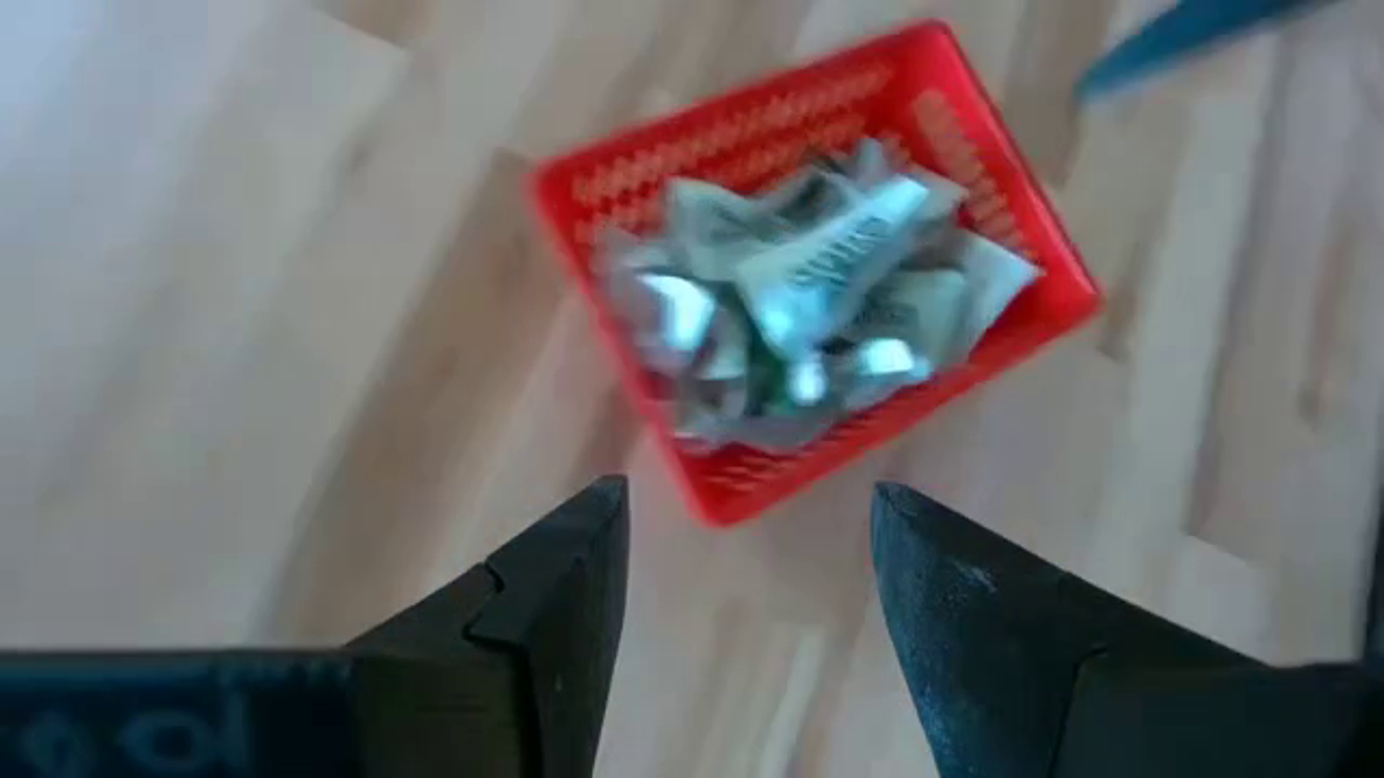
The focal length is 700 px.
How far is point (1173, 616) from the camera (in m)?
0.283
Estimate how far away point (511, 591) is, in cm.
6.9
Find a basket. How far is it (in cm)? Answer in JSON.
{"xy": [896, 89], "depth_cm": 25.4}
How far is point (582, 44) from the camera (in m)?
0.272
